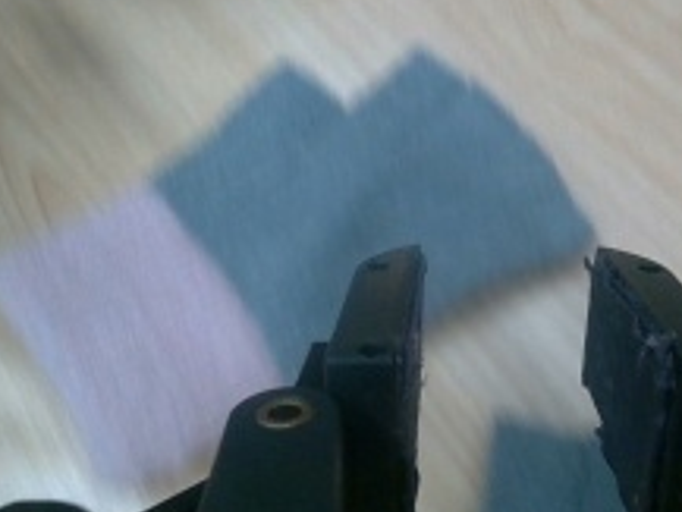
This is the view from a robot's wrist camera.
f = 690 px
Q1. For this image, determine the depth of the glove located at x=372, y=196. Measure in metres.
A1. approx. 0.212 metres

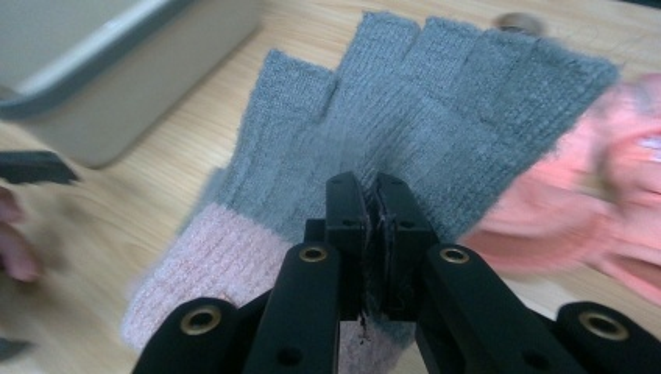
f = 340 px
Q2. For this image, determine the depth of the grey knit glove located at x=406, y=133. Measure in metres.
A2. approx. 0.103 metres

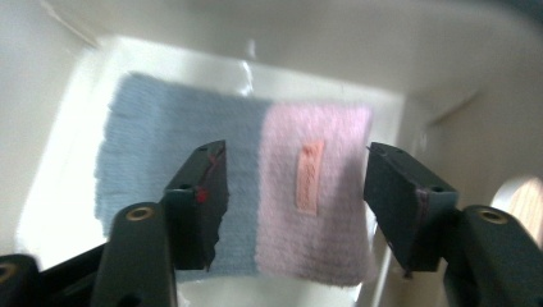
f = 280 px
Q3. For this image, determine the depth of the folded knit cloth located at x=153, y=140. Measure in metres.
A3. approx. 0.158 metres

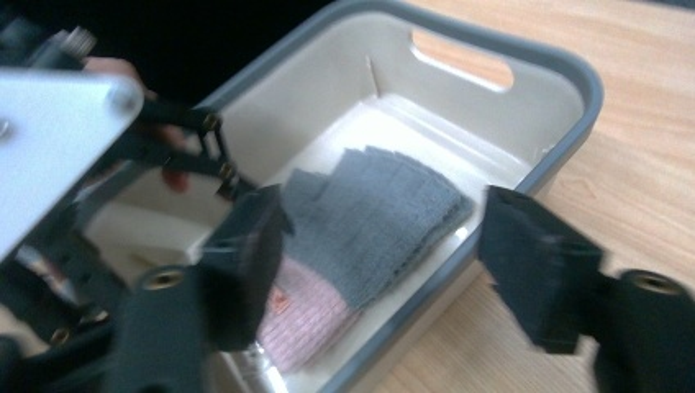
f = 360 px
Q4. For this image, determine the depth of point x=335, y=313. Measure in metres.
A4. approx. 0.194 metres

